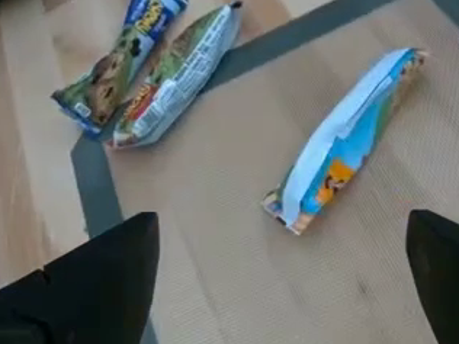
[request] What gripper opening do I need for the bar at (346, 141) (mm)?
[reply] 33 mm
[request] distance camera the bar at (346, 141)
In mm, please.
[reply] 263 mm
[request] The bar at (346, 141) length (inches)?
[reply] 5 in
